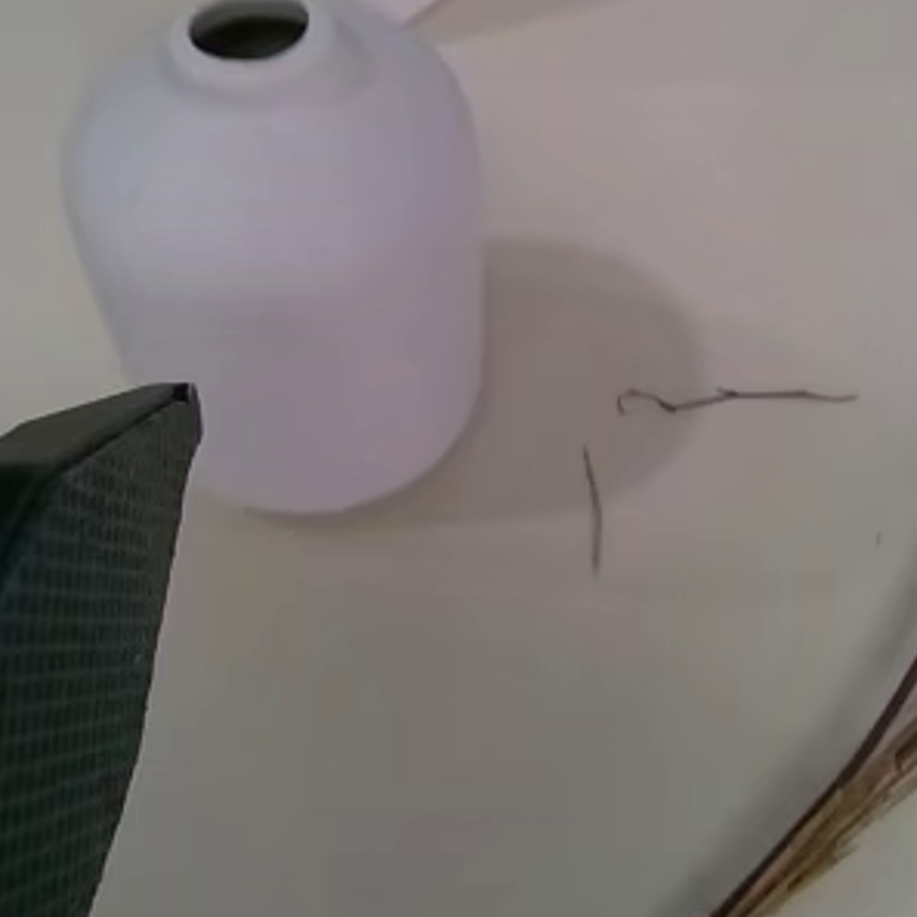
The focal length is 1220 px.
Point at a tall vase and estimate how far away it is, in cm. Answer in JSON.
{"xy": [270, 171], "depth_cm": 19.1}
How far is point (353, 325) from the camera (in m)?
0.206
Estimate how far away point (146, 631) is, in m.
0.091
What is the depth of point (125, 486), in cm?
8.6
